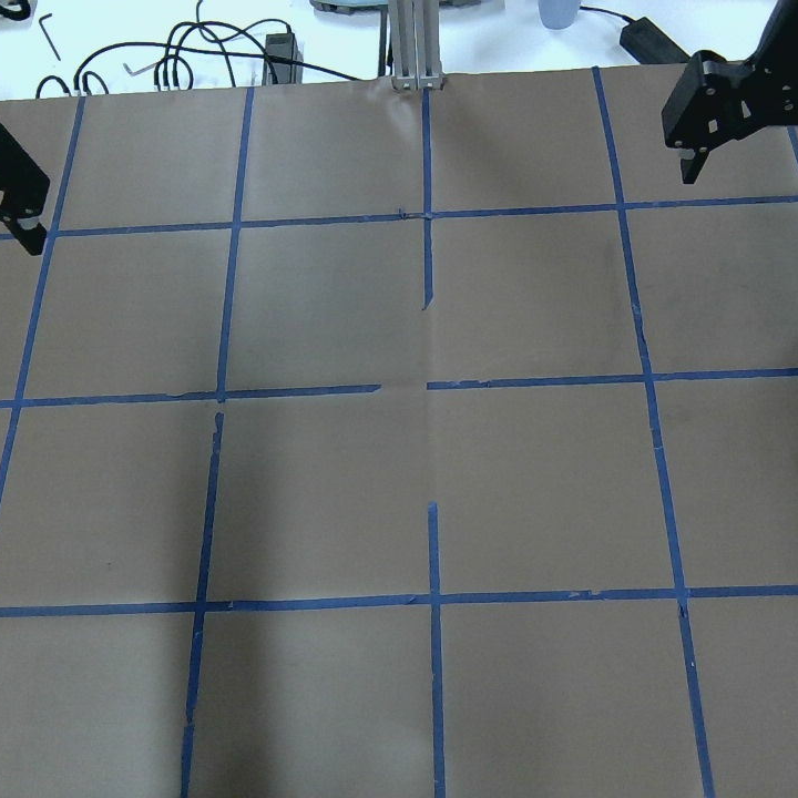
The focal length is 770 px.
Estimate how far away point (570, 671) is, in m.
0.749
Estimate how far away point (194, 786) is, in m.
0.724
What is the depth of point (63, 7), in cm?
129.8
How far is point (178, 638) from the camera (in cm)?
78.3
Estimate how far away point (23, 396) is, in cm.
90.6
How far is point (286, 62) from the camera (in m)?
1.183
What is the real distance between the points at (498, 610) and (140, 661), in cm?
36.2
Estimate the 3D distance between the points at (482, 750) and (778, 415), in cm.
47.3
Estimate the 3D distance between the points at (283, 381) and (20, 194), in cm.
44.5
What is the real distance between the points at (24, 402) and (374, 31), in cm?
77.6
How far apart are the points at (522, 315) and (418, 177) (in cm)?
24.3
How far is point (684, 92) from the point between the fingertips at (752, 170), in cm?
10.5
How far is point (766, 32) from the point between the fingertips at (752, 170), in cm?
12.9
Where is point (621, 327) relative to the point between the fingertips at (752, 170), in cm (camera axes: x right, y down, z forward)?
0.0, 8.1, 34.9
